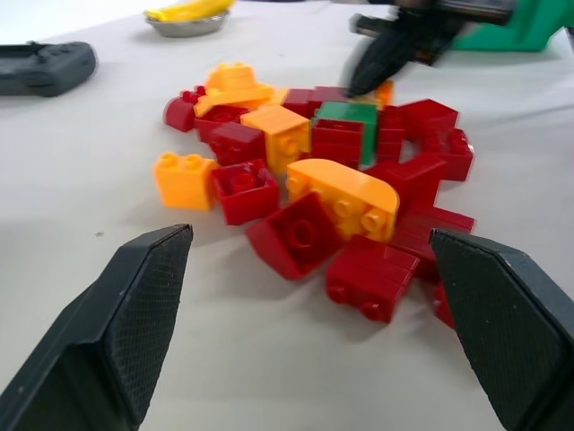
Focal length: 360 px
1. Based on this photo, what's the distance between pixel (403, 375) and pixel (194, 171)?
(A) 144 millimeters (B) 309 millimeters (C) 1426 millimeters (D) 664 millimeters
A
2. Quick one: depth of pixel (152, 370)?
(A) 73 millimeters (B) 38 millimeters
A
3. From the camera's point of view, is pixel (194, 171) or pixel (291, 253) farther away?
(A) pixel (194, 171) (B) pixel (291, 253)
A
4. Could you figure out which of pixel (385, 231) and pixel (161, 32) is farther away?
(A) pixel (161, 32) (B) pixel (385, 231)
A
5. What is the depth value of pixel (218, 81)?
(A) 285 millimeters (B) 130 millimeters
A
